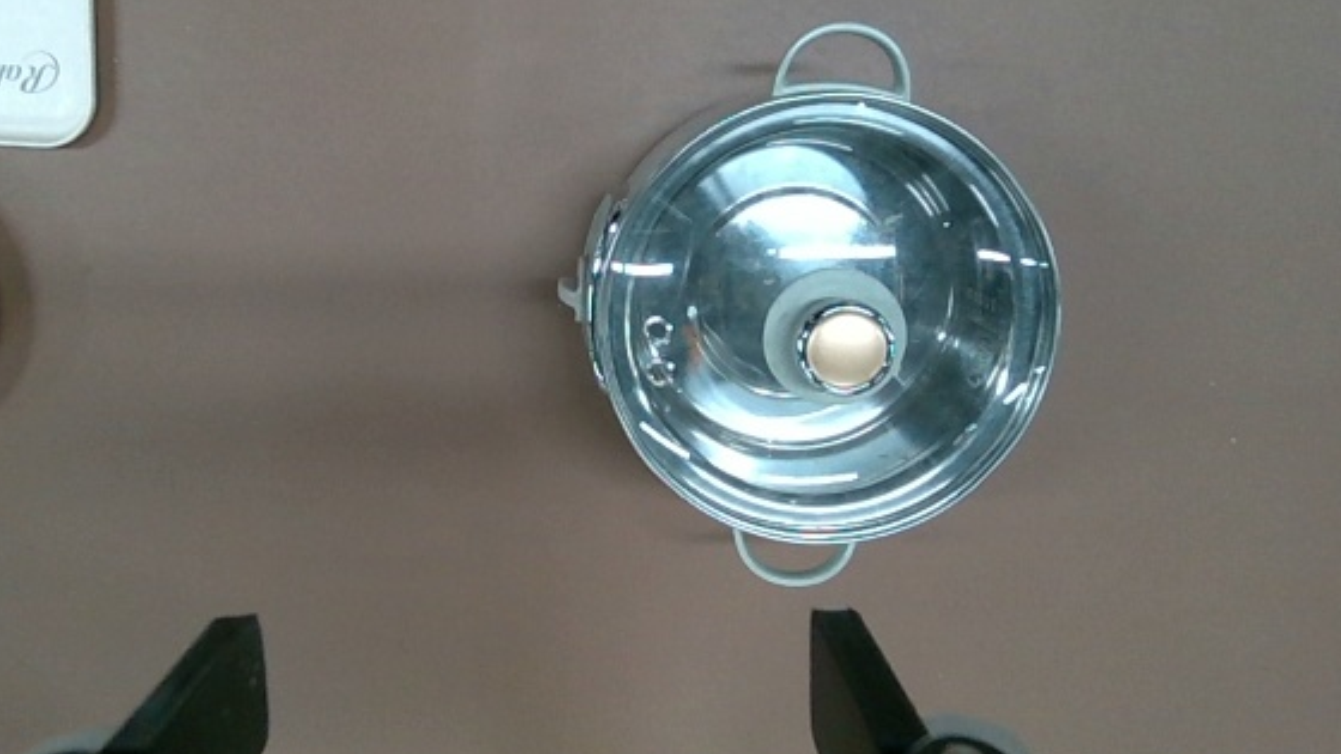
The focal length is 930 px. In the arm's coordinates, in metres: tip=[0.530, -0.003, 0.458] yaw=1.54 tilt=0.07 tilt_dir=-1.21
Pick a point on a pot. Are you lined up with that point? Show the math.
Pot: pixel (815, 300)
Where the gripper would land: (614, 310)
Gap right in the picture ≈ 0.100 m
Gap up in the picture ≈ 0.013 m
Picture right, in the arm's axes = (cos(yaw), sin(yaw)) = (cos(1.54), sin(1.54)) = (0.031, 1.000)
Picture up, in the arm's axes = (-sin(yaw), cos(yaw)) = (-1.000, 0.031)
Move = gap right × picture right + gap up × picture up = 0.100 × (0.031, 1.000) + 0.013 × (-1.000, 0.031) = (-0.010, 0.100) m
New position = tip + move = (0.530, -0.003) + (-0.010, 0.100) = (0.520, 0.097) m
Length of the move = √((-0.010)² + 0.100²) = 0.100 m
Lined up (within 0.02 m)? 0.100 ≥ 0.02, so no
